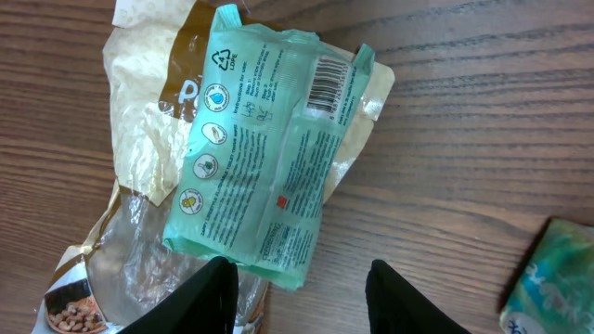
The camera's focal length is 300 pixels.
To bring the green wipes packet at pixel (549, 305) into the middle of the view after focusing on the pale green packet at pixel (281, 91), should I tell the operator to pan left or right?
right

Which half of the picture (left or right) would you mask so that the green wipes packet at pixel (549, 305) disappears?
right

